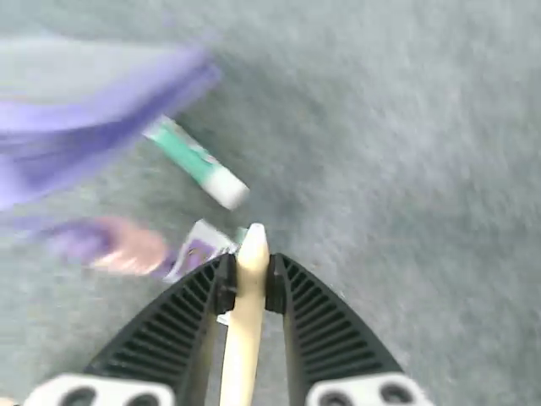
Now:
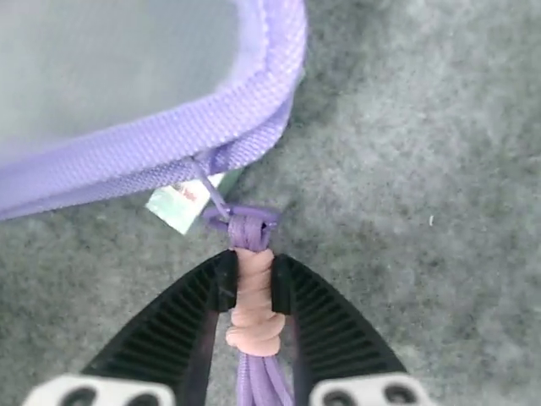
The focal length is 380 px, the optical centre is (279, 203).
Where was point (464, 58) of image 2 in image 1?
[330, 215]
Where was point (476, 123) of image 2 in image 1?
[346, 242]
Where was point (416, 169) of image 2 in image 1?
[325, 272]
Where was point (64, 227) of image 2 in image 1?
hidden
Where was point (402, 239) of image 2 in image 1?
hidden
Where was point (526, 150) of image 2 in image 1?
[375, 249]
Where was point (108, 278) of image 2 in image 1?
hidden
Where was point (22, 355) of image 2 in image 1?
out of view
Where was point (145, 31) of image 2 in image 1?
[183, 242]
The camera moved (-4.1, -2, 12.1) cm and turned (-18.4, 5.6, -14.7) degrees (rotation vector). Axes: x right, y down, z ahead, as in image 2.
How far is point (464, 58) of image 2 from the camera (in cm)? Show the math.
Same point in image 1: (330, 215)
Lens distortion: small
Without the rotation = (330, 215) rotated by (18.4, -5.6, 14.7) degrees = (305, 100)
Shift in x = 305 - 464 = -159 px
Pixels from centre = 305 - 279 = 26 px
Depth = (focal length * move right - pixels from centre * move ahead) / shift = (380 * (-4.1) - 26 * 12.1) / (-159) = (-1558 - 314.6) / (-159) = -1872.6 / (-159) = 11.8 cm
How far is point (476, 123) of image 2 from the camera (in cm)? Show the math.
Same point in image 1: (346, 242)
Lens distortion: small
Without the rotation = (346, 242) rotated by (18.4, -5.6, 14.7) degrees = (313, 131)
Shift in x = 313 - 476 = -163 px
Pixels from centre = 313 - 279 = 34 px
Depth = (focal length * move right - pixels from centre * move ahead) / shift = (380 * (-4.1) - 34 * 12.1) / (-163) = (-1558 - 411.4) / (-163) = -1969.4 / (-163) = 12.1 cm
